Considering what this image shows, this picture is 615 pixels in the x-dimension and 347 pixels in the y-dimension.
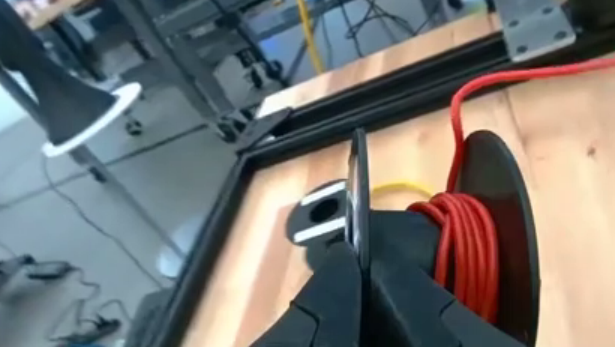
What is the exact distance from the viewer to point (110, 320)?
1.85m

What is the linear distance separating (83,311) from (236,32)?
4.834ft

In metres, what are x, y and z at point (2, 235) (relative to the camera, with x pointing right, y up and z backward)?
(-2.076, -0.418, -3.319)

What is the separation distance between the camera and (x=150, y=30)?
2.27 meters

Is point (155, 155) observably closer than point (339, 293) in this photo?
No

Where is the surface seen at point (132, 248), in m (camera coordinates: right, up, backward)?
(-0.802, -0.345, -2.243)

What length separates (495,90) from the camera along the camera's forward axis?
423mm

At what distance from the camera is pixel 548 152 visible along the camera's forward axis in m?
0.34

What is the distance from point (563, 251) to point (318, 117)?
0.31 meters

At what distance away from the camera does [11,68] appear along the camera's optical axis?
1526 millimetres

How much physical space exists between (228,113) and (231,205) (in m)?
2.16

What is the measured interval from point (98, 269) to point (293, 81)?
4.636 feet

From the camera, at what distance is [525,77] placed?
1.334 ft

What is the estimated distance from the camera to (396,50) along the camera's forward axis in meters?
0.60

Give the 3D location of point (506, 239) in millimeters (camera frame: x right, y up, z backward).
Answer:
(47, -16, -114)

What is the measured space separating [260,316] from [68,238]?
2710 millimetres

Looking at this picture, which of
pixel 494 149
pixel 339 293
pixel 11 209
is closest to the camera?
pixel 339 293

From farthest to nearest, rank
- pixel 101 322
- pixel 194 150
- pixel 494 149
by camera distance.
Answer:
1. pixel 194 150
2. pixel 101 322
3. pixel 494 149

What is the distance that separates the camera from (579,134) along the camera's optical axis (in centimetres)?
33.4

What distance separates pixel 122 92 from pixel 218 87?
2.691 feet

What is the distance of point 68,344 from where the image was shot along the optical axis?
6.095 feet

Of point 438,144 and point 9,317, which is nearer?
point 438,144

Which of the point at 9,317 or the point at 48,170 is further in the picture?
the point at 48,170
